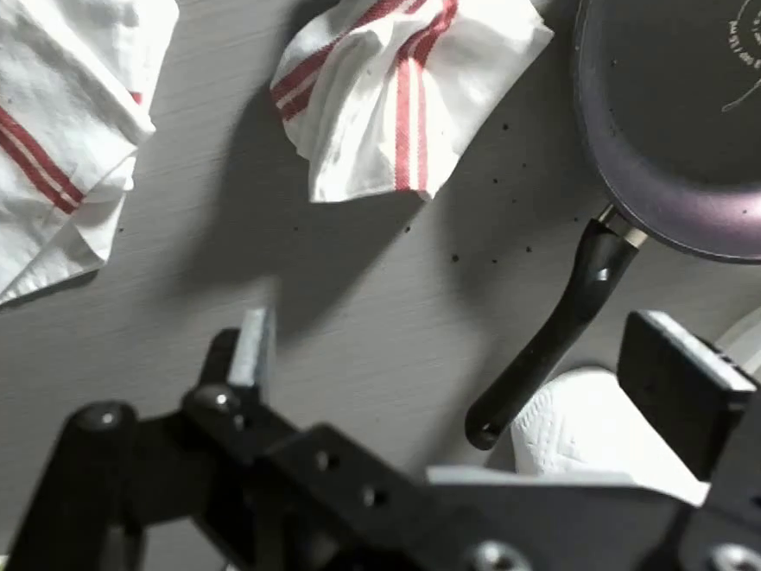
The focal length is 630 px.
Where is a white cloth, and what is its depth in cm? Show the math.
Location: (400, 68)
Opposite edges: (320, 15), (476, 131)
Size in the image = √((476 − 320)² + (131 − 15)²) = 194 px
Real size ≈ 12.8 cm
Distance = focal length × real size / size in the image = 630 × 12.8 / 194 = 41.6 cm
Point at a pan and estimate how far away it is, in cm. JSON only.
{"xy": [726, 55], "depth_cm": 43.6}
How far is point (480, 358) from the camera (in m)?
0.54
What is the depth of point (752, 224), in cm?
45.9
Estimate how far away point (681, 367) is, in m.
0.14
